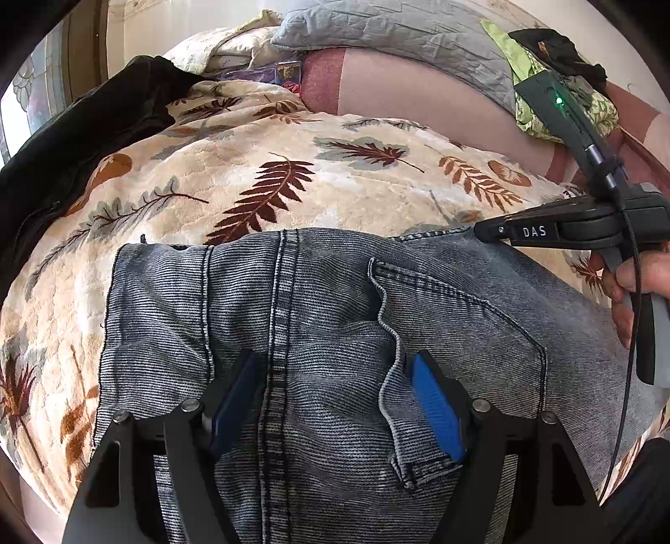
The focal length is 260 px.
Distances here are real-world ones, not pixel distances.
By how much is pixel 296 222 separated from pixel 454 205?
186mm

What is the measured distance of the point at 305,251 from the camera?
12.7 cm

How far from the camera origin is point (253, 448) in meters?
0.081

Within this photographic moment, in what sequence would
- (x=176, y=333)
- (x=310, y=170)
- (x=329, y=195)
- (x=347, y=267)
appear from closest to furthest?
(x=176, y=333)
(x=347, y=267)
(x=329, y=195)
(x=310, y=170)

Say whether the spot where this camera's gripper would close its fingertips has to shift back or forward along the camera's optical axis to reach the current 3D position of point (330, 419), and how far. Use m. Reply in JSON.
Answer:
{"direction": "back", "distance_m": 0.041}

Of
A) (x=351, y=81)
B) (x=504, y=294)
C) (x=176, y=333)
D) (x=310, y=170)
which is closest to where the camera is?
(x=176, y=333)

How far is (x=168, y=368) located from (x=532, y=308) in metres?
0.235

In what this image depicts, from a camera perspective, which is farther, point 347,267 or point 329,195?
point 329,195

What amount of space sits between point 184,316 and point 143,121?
17.49 inches

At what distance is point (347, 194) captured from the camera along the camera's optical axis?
0.240 meters

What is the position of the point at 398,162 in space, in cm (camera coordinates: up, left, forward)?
(17.3, -8.8, 31.6)

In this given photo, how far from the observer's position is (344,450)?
8.2cm

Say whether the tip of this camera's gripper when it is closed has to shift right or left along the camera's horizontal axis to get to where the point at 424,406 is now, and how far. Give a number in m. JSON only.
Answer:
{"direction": "right", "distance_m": 0.035}

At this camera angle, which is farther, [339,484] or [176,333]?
[176,333]

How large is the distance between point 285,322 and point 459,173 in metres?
0.355

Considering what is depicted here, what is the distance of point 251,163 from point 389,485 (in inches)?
12.14

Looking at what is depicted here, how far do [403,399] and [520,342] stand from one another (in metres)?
0.102

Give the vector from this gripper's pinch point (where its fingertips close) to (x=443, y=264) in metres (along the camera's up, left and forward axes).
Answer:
(0.050, -0.072, 0.026)

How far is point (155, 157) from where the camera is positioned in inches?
9.86

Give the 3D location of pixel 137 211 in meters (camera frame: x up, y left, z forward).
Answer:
(0.073, 0.187, 0.184)

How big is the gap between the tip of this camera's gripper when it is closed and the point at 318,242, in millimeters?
59

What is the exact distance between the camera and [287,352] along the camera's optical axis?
0.350 feet

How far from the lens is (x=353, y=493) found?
72mm

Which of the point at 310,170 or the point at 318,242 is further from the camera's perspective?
the point at 310,170

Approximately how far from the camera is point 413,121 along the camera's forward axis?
474 mm

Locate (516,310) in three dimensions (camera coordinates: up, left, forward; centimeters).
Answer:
(-1.6, -13.3, 15.3)

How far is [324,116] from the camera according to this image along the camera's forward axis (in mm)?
431
